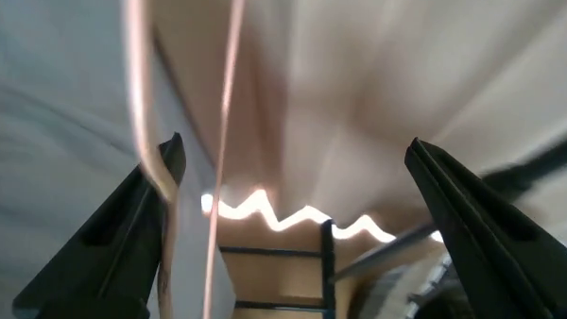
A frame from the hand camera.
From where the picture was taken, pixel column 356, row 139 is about 59.2cm away.
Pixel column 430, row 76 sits 42.2cm from the camera.
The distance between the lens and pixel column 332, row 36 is 39.3cm.
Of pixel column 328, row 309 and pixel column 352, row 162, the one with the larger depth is pixel column 328, row 309.
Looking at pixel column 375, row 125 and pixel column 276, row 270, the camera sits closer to pixel column 375, row 125.
